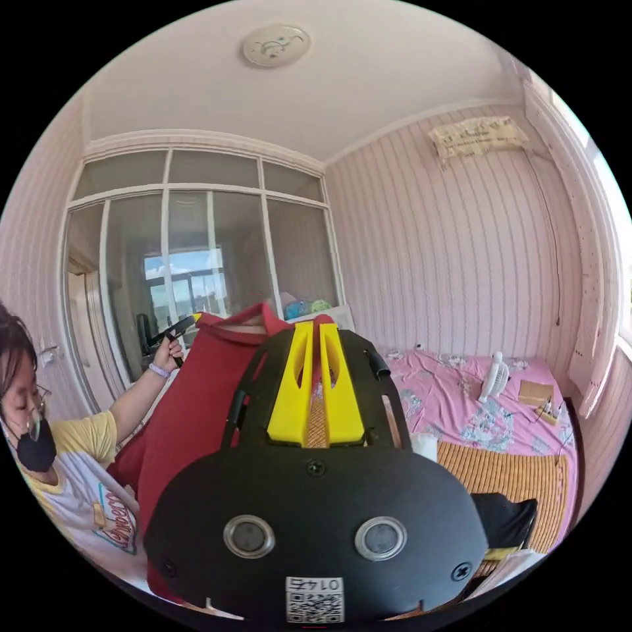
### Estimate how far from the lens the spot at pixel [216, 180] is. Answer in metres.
Looks like 1.217 metres.

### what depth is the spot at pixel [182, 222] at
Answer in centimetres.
About 112.3 centimetres.

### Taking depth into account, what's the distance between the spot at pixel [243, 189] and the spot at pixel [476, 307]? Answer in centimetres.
Roughly 241.2 centimetres.

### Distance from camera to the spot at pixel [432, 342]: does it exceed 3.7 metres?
Nope

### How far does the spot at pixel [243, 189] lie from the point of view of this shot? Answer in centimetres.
Its depth is about 138.2 centimetres.

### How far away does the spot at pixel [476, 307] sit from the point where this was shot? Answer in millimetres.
It's 1297 millimetres away.

